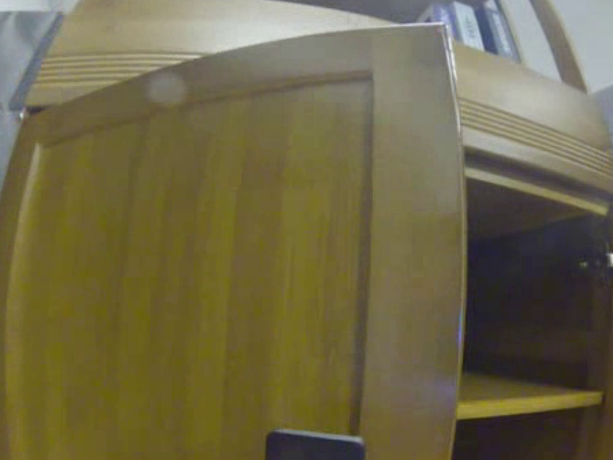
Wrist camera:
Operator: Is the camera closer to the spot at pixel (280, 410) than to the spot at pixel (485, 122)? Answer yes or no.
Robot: yes
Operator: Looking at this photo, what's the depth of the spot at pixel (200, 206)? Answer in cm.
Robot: It's 18.5 cm away.
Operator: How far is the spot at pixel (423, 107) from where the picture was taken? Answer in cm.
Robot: About 17.4 cm from the camera.
